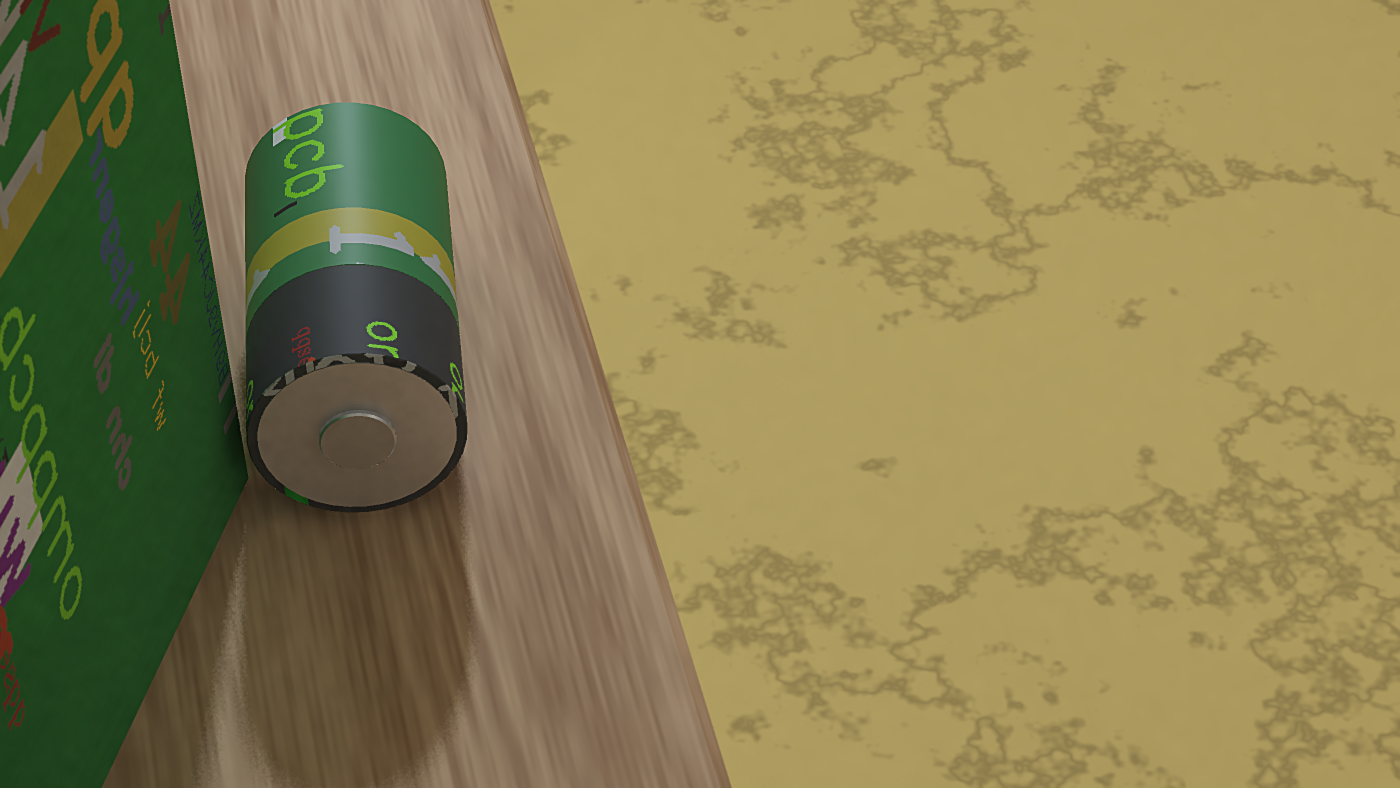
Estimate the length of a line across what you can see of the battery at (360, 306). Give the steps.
True size ≈ 3.2 cm
Opposite edges: (246, 313), (456, 301)
Size in pixels = √((456 − 246)² + (313 − 301)²) = 210 px
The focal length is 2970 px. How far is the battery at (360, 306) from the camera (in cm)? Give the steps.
Distance from the camera = focal length × true size / size in pixels = 2970 × 3.2 / 210 = 45.3 cm
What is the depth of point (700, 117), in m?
1.775
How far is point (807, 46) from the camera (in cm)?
182.5
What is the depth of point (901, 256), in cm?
168.0
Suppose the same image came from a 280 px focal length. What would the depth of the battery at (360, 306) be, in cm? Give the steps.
Distance from the camera = focal length × true size / size in pixels = 280 × 3.2 / 210 = 4.3 cm
